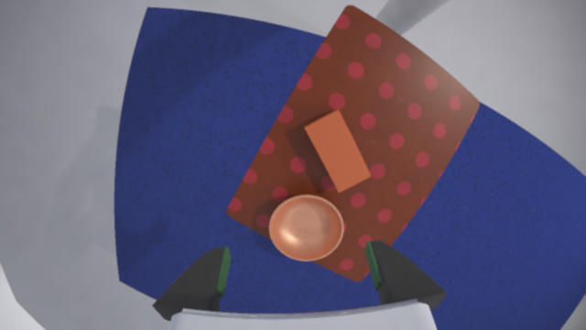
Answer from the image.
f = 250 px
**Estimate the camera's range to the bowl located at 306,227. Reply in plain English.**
The estimated depth of the bowl located at 306,227 from the camera is 394 millimeters.

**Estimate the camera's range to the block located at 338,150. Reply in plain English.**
The estimated depth of the block located at 338,150 from the camera is 337 millimeters.

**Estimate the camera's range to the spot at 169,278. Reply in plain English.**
The estimated depth of the spot at 169,278 from the camera is 446 millimeters.

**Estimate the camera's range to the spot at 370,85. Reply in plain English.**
The estimated depth of the spot at 370,85 from the camera is 343 millimeters.

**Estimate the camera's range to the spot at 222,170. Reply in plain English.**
The estimated depth of the spot at 222,170 from the camera is 386 millimeters.

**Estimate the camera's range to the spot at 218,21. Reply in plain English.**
The estimated depth of the spot at 218,21 from the camera is 334 millimeters.

